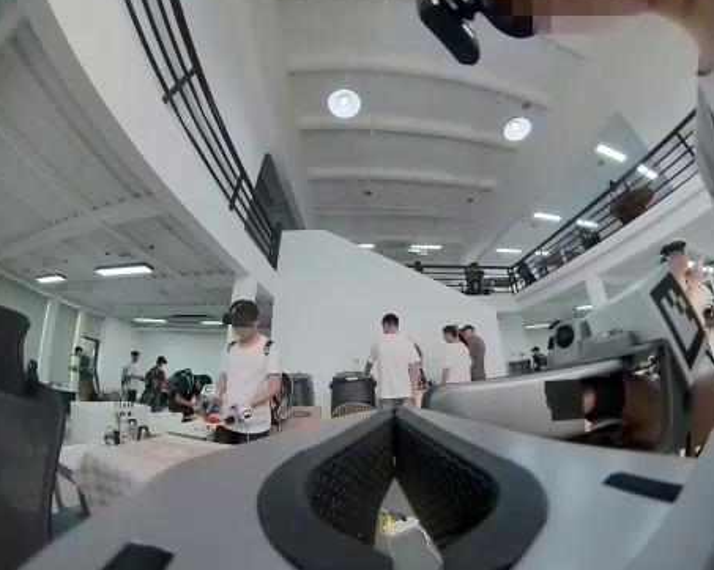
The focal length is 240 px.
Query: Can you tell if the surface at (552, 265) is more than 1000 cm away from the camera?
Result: No.
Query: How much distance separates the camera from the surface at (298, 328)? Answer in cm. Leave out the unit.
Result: 370.5
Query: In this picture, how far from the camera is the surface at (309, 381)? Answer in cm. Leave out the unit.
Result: 304.5
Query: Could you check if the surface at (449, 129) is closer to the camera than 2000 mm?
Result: No.
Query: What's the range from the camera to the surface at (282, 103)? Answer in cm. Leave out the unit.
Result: 381.5
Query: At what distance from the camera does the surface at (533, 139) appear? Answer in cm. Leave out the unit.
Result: 388.1
